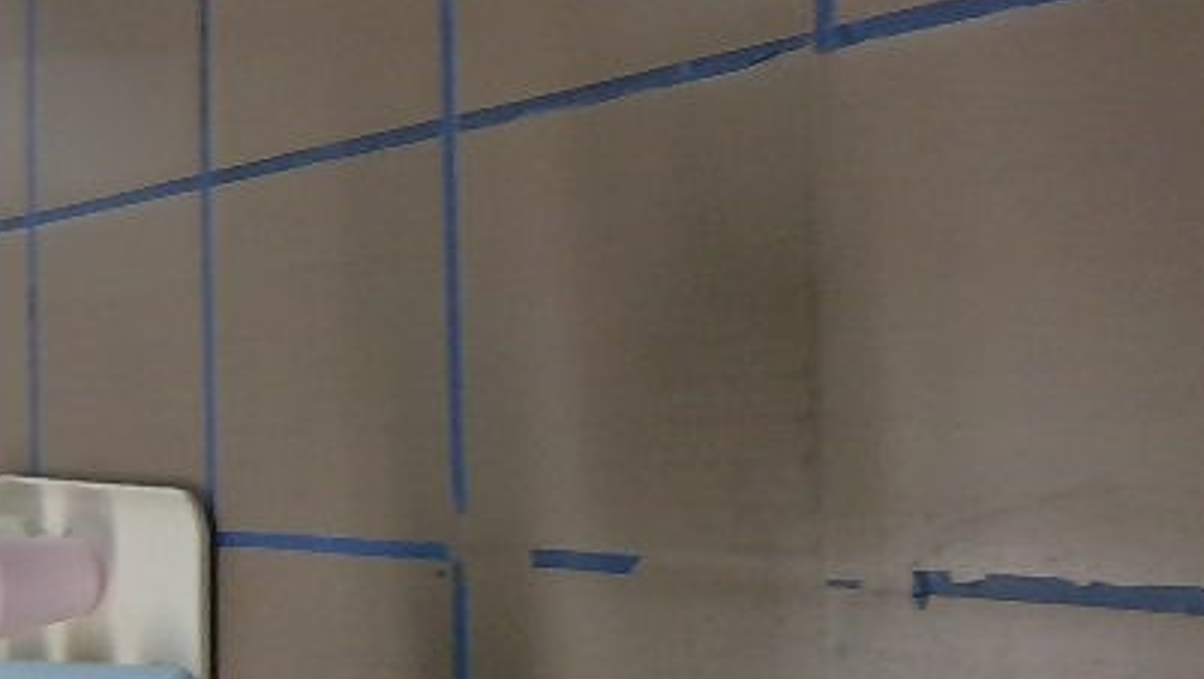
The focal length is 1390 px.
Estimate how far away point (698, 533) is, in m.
0.665
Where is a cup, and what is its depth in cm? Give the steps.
Position in the image: (13, 584)
Endpoints: (27, 539), (27, 629)
Span in pixels = 629 - 539 = 90 px
Physical span ~ 6.3 cm
Distance from the camera = focal length * physical span / span in pixels = 1390 * 6.3 / 90 = 97.3 cm
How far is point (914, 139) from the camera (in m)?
0.590
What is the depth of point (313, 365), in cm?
86.0
